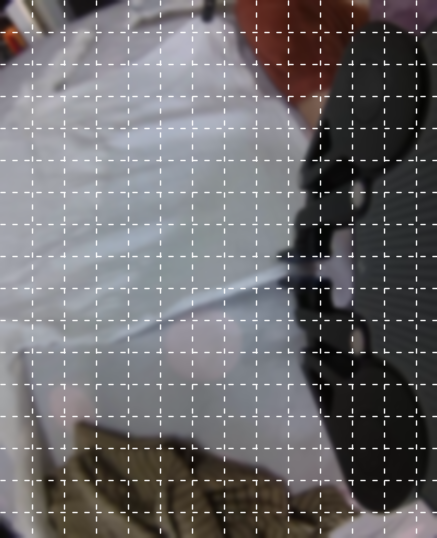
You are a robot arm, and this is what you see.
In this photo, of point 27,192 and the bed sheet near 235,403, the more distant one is point 27,192.
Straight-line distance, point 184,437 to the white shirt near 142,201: 23 centimeters.
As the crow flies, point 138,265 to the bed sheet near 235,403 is 15 centimeters.
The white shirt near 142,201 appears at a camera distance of 25 centimeters.
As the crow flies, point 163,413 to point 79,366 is 10 centimeters.
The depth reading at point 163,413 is 20 centimeters.
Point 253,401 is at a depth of 19 centimeters.
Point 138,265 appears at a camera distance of 23 centimeters.
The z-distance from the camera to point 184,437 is 19 centimeters.
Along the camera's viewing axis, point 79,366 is 21 centimeters out.
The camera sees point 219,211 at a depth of 23 centimeters.
